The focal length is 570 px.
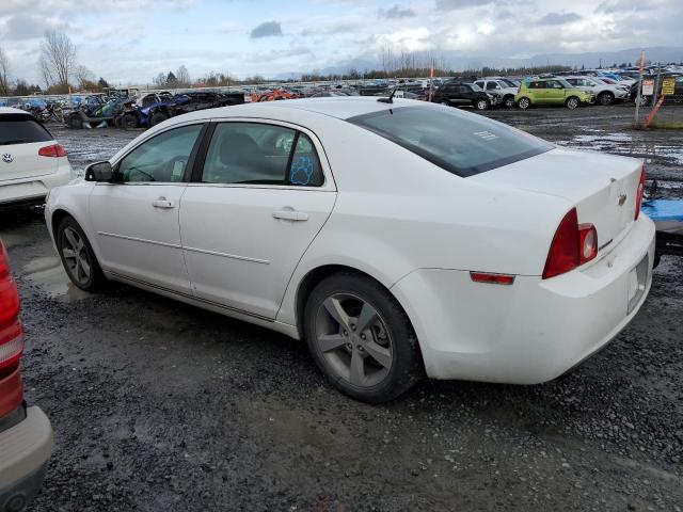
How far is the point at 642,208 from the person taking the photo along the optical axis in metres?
4.57

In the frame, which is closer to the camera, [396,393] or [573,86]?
[396,393]

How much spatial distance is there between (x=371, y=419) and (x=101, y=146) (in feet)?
64.4

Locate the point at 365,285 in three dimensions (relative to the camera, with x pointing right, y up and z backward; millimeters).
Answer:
(118, -144, -2811)

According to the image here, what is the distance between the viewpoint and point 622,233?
2939 millimetres

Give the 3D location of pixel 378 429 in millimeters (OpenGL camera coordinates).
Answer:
(183, -864, -2848)

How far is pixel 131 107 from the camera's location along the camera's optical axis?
2941 centimetres

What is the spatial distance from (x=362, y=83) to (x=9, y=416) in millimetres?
60741

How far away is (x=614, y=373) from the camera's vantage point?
324 cm

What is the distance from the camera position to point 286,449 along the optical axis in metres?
2.73

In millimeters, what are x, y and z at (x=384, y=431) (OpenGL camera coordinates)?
(214, -868, -2828)

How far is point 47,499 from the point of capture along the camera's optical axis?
2.47 metres

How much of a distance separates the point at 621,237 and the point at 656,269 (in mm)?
2472

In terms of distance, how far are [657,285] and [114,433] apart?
4.12 meters

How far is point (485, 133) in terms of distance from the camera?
3482 millimetres

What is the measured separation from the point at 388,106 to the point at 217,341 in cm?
193

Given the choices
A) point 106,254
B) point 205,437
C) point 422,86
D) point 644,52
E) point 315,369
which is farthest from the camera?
point 422,86

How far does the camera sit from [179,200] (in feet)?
12.1

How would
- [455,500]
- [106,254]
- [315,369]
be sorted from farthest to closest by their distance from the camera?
1. [106,254]
2. [315,369]
3. [455,500]

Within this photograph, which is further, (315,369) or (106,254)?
(106,254)

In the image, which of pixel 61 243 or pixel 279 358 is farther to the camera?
pixel 61 243

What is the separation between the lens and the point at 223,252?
3.44 metres

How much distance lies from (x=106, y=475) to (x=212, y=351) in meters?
1.23
